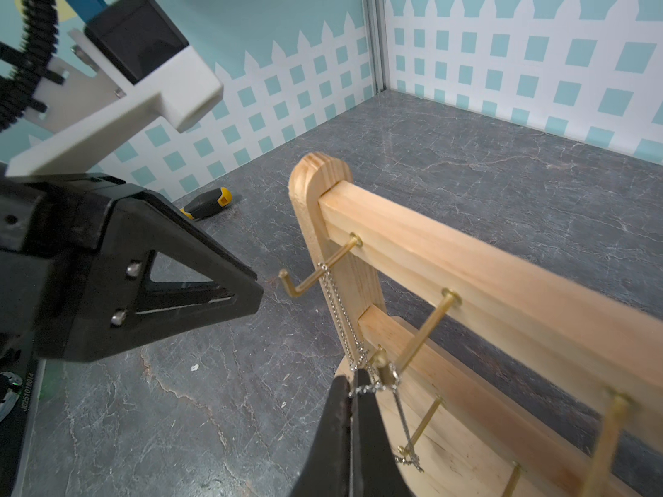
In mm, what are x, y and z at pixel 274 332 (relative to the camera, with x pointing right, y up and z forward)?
(-59, -82, 301)

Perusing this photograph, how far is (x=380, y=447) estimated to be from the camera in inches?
2.57

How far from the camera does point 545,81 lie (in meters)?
0.415

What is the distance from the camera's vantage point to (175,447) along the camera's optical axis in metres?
0.251

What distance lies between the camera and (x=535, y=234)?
299mm

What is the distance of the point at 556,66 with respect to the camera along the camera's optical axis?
0.392m

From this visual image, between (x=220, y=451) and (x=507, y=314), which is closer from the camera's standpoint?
(x=507, y=314)

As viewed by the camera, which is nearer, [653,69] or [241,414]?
[241,414]

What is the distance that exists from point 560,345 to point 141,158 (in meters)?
0.659

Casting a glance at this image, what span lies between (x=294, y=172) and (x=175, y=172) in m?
0.573

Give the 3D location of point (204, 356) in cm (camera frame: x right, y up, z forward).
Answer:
(-13.1, -10.5, 30.3)

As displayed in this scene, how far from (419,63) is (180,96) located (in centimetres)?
62.8

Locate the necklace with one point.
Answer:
[333, 291]

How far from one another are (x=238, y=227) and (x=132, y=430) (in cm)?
25.3

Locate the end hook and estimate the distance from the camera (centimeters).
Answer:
(323,268), 10.2 centimeters

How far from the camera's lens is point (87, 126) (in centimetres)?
12.9

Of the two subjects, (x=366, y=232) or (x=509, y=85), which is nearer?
(x=366, y=232)

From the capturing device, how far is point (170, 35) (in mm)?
132

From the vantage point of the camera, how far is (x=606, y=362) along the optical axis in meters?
0.061
